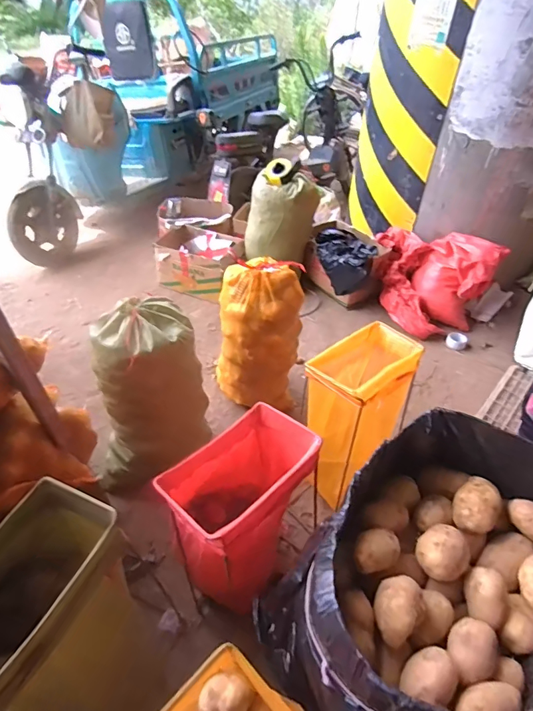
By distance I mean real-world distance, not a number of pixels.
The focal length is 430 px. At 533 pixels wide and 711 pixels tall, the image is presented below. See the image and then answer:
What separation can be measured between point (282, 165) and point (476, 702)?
7.057 feet

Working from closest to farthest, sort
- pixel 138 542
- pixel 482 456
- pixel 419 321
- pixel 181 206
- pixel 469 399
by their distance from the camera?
pixel 482 456 < pixel 138 542 < pixel 469 399 < pixel 419 321 < pixel 181 206

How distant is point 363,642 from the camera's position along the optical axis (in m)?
0.61

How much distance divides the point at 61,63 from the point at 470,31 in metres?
2.00

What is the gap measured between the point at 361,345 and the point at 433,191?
1445 mm

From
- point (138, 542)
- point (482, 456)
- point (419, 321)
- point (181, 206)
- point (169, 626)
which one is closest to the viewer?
point (482, 456)

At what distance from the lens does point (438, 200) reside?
233.7 centimetres

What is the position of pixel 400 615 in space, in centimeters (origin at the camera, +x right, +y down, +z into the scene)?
(19.3, 37.4, 62.1)

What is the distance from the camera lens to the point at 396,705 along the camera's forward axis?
491mm

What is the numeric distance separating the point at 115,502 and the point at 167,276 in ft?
4.43

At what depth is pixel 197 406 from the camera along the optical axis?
1485 mm

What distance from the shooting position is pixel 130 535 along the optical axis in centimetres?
147.7

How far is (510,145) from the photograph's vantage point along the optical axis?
2083 mm

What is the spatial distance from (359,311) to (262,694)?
2012mm

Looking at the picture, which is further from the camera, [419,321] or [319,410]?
[419,321]

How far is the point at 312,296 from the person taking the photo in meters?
2.44

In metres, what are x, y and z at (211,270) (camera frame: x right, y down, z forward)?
(-0.291, -0.449, 2.291)

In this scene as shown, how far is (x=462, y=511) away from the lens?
770 mm

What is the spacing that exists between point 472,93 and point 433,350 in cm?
121.4

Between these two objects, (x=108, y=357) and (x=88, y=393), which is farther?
(x=88, y=393)

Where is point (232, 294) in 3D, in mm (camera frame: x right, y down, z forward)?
(-115, -210, 1476)

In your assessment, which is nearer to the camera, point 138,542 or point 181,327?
point 181,327

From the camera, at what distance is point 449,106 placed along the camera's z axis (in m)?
2.05
